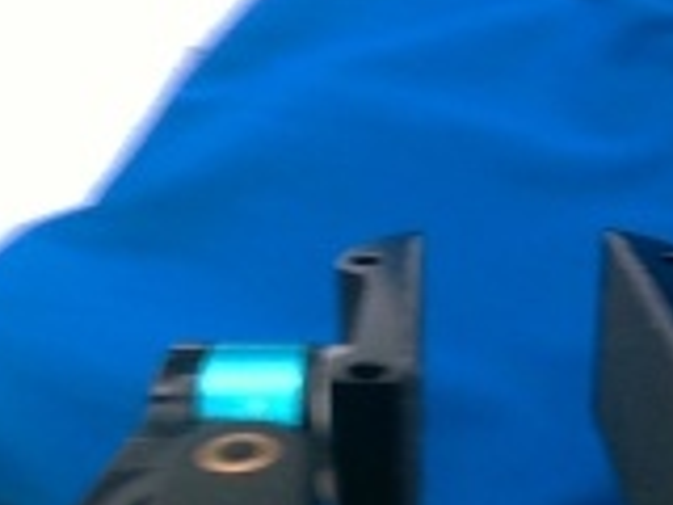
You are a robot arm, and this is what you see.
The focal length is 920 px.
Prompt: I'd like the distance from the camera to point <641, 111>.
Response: 0.191 m

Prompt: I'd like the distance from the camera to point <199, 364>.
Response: 0.089 m

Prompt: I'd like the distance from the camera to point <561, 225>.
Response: 0.175 m

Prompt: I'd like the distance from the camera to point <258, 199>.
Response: 0.179 m

